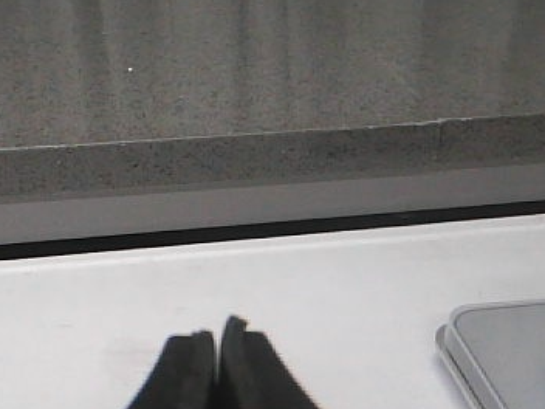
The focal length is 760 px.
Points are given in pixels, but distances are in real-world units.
A straight line from pixel 48,216 to pixel 267,398 would be 0.505 metres long.
Checking pixel 319,186 against pixel 364,45, the farther from the camera turns out to be pixel 364,45.
The distance separating pixel 102,398 and pixel 364,45 is roughly 0.449 metres.
Checking pixel 267,398 against pixel 102,398, the farther from the camera turns out to be pixel 102,398.
Of pixel 477,391 and pixel 8,267, the shallower in depth is pixel 477,391.
Relative to the camera, pixel 48,216 sits at a depth of 0.572 metres.
The Euclidean distance from pixel 319,186 to pixel 8,267 measures 0.251 metres.
